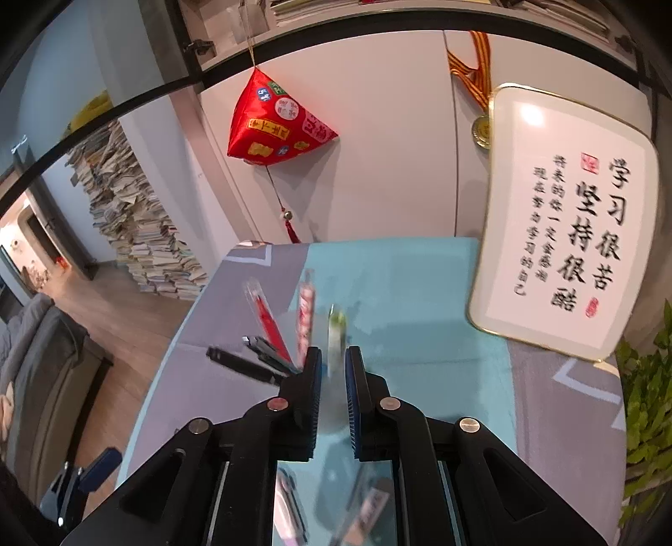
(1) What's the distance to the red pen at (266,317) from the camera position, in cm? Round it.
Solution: 17 cm
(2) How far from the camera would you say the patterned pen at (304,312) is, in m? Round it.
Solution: 0.18 m
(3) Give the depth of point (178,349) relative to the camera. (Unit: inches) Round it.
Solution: 12 in
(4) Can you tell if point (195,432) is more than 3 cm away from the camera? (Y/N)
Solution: Y
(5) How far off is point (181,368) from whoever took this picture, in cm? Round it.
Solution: 28 cm
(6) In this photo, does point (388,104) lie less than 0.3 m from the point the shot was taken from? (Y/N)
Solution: N
